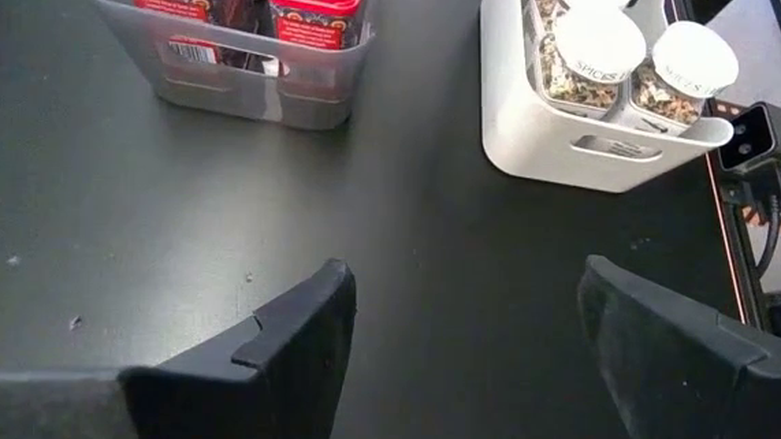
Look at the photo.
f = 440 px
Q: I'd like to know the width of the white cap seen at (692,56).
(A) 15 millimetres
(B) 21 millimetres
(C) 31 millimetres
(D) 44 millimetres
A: (D)
